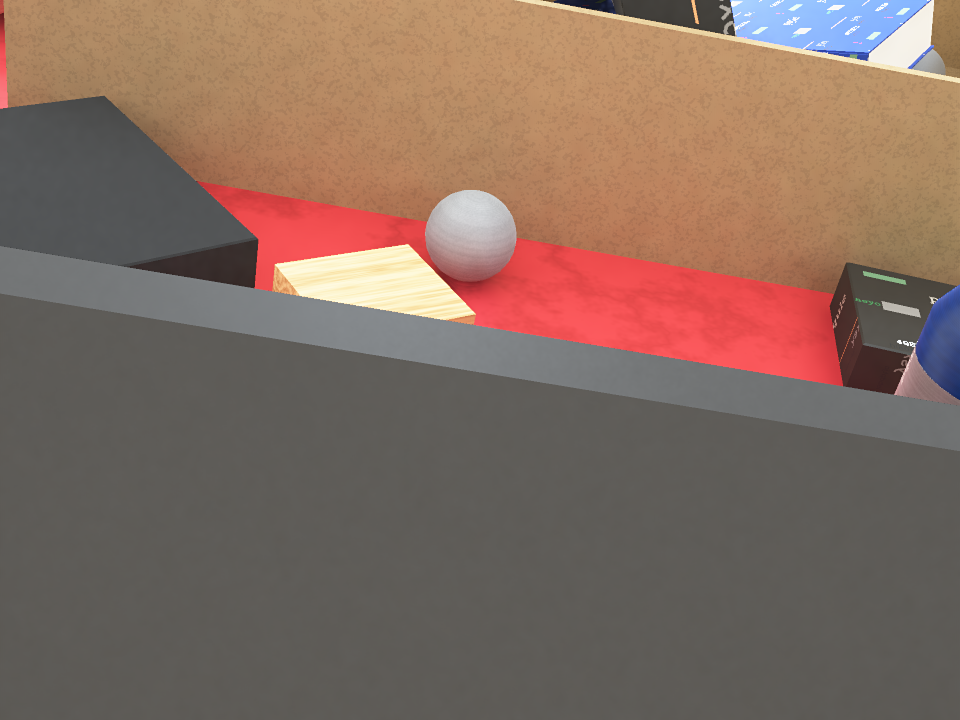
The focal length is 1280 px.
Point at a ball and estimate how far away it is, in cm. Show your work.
Pixel: (470, 235)
Opposite edges: (438, 203), (502, 267)
Span in pixels = √((502 - 438)² + (267 - 203)²) = 91 px
Real span ≈ 4.2 cm
Depth = focal length × real span / span in pixels = 1280 × 4.2 / 91 = 59.1 cm
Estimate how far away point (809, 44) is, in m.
0.702
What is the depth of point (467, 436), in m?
0.309
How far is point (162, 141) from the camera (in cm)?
63.5
